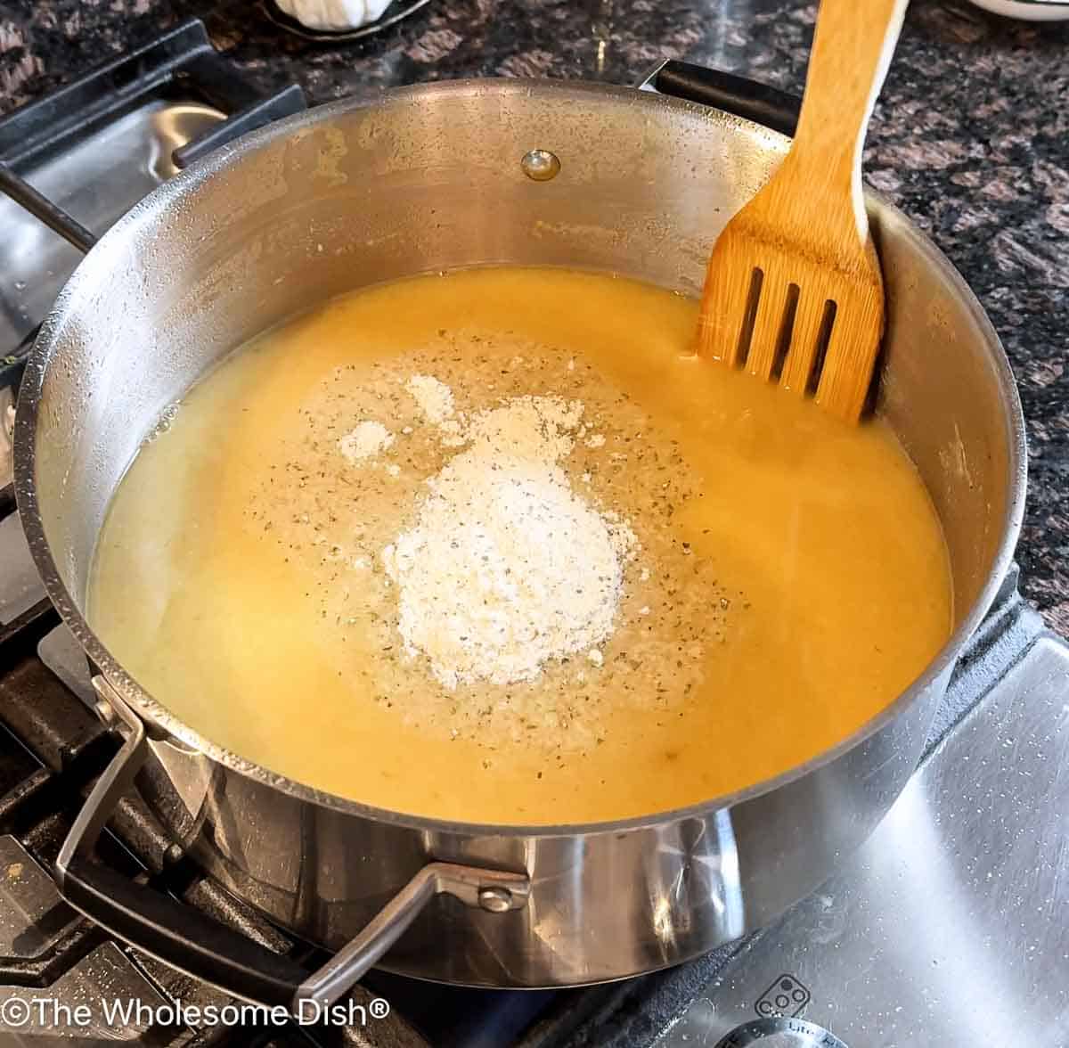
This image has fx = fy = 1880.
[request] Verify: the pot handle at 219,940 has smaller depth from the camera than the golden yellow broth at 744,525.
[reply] yes
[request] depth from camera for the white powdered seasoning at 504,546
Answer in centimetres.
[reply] approximately 58.7 cm
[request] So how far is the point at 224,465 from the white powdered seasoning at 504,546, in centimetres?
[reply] approximately 10.5 cm
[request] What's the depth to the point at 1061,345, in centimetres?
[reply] approximately 64.3 cm
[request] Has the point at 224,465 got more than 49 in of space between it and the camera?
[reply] no
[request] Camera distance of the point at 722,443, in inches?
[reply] approximately 24.8 in
